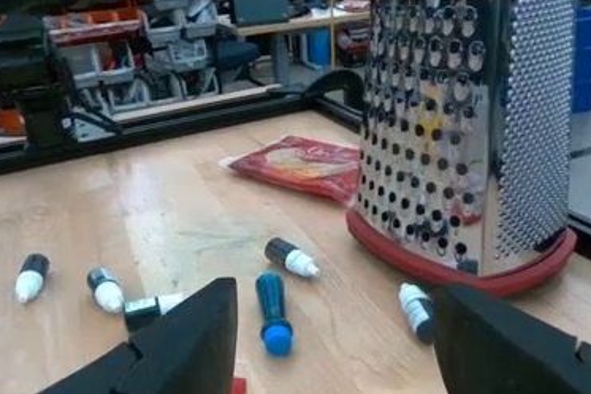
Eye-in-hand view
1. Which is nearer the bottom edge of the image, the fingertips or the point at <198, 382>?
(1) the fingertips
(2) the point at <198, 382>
2
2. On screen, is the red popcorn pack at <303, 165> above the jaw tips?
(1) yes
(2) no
1
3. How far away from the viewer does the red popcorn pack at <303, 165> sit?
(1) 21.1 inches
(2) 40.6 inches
1
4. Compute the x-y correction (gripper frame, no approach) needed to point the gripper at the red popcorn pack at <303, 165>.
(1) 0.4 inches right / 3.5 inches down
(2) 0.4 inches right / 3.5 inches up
1
